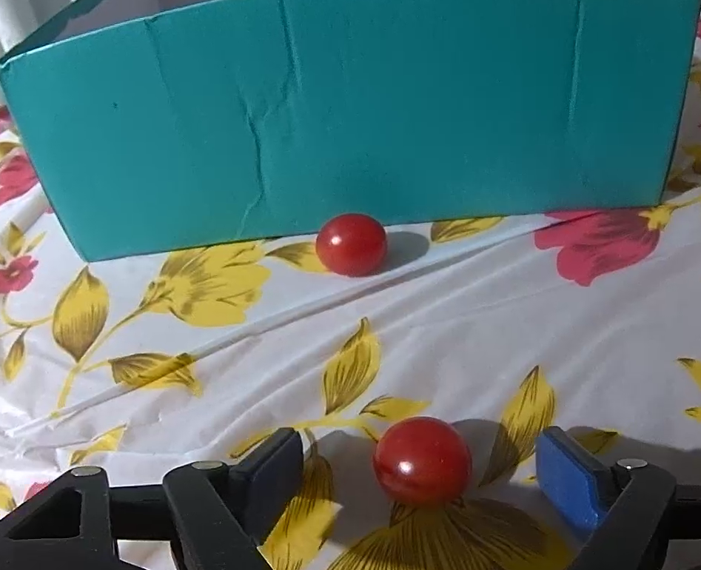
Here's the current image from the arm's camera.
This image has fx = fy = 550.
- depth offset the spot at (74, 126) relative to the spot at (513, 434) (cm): 3.7
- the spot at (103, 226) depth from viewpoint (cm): 23.7
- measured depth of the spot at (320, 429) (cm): 17.3
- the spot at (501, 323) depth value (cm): 19.3
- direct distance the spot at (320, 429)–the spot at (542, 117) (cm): 14.2
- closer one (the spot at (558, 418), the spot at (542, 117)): spot at (558, 418)
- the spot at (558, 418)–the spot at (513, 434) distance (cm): 1.6
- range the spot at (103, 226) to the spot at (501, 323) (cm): 17.9
